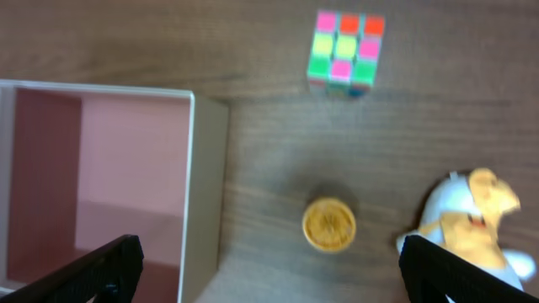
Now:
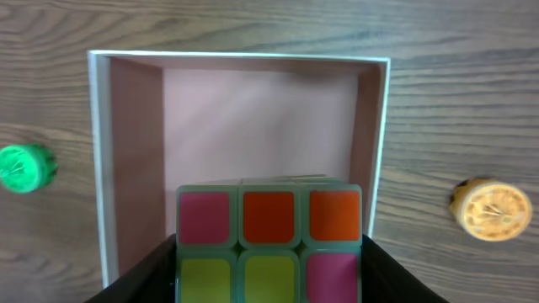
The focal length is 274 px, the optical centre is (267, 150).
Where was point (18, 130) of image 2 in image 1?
out of view
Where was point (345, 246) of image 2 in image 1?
moved
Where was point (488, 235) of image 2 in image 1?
[323, 245]
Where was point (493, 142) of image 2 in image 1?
[335, 167]
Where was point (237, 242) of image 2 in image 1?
out of view
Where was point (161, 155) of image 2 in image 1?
[76, 169]
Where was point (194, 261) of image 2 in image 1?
moved
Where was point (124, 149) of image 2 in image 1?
[27, 160]
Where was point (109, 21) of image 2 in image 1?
[48, 62]
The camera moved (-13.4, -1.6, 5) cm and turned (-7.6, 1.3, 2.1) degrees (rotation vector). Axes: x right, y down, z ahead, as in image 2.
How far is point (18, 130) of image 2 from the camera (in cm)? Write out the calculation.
Match in image 1: out of view, so can't triangulate
Depth ≈ 30.7 cm
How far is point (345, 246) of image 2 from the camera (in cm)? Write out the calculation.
Match in image 1: it moved, so can't triangulate
Depth ≈ 7.9 cm
